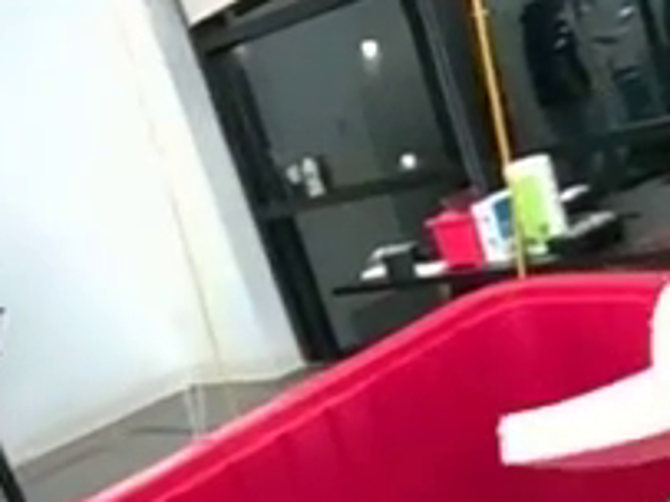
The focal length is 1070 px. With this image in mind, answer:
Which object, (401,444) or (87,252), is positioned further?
(87,252)

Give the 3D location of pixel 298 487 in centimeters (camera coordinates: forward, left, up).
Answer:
(55.5, 1.7, -11.9)

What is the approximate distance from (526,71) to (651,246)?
246.7 cm

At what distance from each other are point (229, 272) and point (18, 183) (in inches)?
42.01

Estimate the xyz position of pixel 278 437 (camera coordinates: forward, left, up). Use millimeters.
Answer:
(548, 26, -93)

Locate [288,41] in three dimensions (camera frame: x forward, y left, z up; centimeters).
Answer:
(546.7, 18.2, 99.4)

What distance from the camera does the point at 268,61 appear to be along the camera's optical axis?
559.5cm

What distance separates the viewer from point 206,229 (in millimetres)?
5609

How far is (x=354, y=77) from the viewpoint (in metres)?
5.242

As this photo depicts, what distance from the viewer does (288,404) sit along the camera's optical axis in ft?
1.836

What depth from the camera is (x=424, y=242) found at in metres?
2.881

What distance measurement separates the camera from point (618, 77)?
423.8 cm

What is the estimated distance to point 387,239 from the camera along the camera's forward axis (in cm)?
538.1

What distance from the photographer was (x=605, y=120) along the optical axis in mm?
4309

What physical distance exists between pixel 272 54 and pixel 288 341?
1.458 m

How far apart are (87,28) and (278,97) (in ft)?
2.915

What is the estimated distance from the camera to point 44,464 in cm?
509.9

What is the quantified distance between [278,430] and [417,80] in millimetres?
4532

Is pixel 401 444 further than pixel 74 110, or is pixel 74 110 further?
pixel 74 110

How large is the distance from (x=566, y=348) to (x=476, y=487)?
102mm
